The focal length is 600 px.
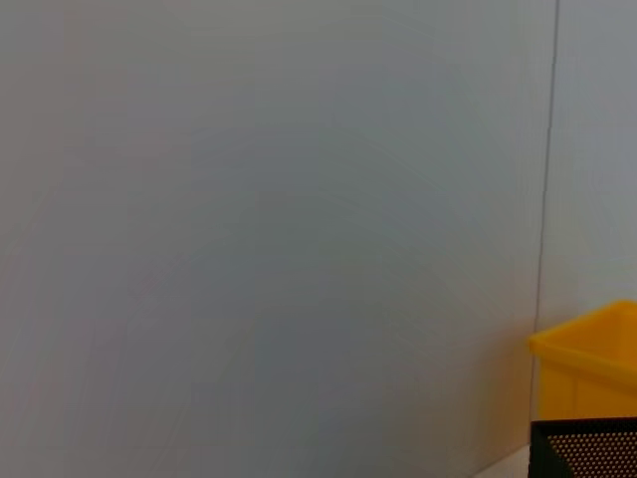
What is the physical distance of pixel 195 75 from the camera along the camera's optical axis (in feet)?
0.881

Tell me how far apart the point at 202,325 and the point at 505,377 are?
282 mm

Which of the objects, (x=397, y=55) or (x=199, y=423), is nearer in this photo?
(x=199, y=423)

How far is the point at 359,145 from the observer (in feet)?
1.110

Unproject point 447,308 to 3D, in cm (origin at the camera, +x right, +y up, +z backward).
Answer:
(9.2, -4.5, -41.3)

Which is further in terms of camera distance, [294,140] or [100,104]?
[294,140]

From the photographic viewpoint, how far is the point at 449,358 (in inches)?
16.66

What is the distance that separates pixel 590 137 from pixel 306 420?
0.337 meters

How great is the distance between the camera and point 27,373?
243 mm

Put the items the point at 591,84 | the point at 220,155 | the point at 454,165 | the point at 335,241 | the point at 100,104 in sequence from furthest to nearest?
the point at 591,84
the point at 454,165
the point at 335,241
the point at 220,155
the point at 100,104

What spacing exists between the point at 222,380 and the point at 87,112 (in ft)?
0.468

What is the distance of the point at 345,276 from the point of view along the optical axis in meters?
0.347

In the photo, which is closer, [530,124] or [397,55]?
[397,55]

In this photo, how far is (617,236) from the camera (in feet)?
1.834

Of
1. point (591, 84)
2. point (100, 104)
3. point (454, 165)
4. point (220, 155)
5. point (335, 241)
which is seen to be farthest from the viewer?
point (591, 84)

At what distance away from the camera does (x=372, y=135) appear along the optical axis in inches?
13.51

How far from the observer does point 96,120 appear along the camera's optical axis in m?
0.244

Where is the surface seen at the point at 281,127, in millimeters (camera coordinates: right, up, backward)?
(-15, 57, -302)

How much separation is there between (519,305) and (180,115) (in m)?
0.317

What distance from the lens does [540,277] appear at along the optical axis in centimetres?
48.7

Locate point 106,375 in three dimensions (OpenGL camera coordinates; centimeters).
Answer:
(-8.8, -5.8, -26.4)

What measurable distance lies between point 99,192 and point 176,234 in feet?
0.131

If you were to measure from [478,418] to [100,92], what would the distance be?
356 mm
